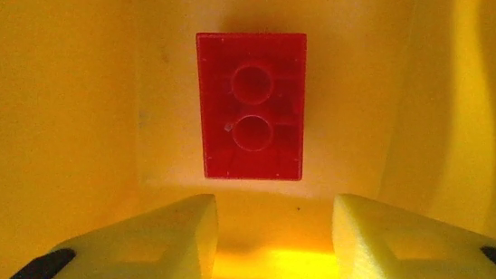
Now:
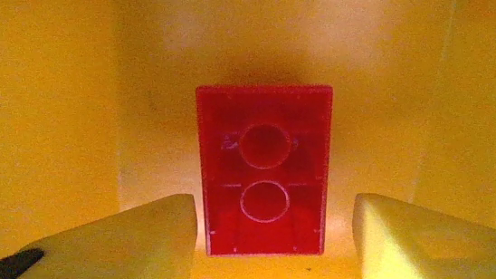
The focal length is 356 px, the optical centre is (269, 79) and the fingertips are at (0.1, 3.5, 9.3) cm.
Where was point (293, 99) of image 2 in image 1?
[275, 43]
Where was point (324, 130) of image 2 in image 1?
[300, 71]
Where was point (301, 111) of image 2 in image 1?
[282, 54]
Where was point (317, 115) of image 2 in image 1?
[294, 57]
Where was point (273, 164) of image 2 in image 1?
[259, 101]
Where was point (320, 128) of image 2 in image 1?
[297, 68]
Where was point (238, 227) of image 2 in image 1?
[231, 155]
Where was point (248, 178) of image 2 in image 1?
[239, 112]
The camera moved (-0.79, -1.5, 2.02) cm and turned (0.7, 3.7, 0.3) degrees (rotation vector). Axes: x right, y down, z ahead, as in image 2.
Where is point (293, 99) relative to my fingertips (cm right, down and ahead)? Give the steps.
Same point in image 1: (275, 43)
Lens distortion: small
With the camera's turn undone = (275, 43) rotated by (-0.7, -3.7, -0.3) degrees = (252, 47)
Parallax in y = 47 - 99 = -52 px
Pixels from centre = 47 - 79 = -32 px
Depth = (focal length * move down - pixels from centre * move ahead) / parallax = (356 * (-1.5) - (-32) * 2.02) / (-52) = (-534 - (-64.64)) / (-52) = -469.36 / (-52) = 9.0 cm
Right of the camera = (x - centre x) * depth / focal length = (293 - 269) * 9.0 / 356 = 0.6 cm
Down from the camera = (y - centre y) * depth / focal length = (99 - 79) * 9.0 / 356 = 0.5 cm
Offset = (right, down, depth) - fingertips = (0.6, 0.5, 9.0) - (0.1, 3.5, 9.3) = (0.5, -3.0, -0.3) cm
Between the fingers? no
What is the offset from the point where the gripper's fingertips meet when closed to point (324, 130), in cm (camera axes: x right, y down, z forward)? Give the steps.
Same point in image 1: (300, 71)
Lens distortion: small
With the camera's turn undone = (300, 71) rotated by (-0.7, -3.7, -0.3) degrees = (277, 75)
Parallax in y = 75 - 130 = -55 px
Pixels from centre = 75 - 79 = -4 px
Depth = (focal length * move down - pixels from centre * move ahead) / parallax = (356 * (-1.5) - (-4) * 2.02) / (-55) = (-534 - (-8.08)) / (-55) = -525.92 / (-55) = 9.6 cm
Right of the camera = (x - centre x) * depth / focal length = (324 - 269) * 9.6 / 356 = 1.5 cm
Down from the camera = (y - centre y) * depth / focal length = (130 - 79) * 9.6 / 356 = 1.4 cm
Offset = (right, down, depth) - fingertips = (1.5, 1.4, 9.6) - (0.1, 3.5, 9.3) = (1.4, -2.1, 0.3) cm
Between the fingers? maybe
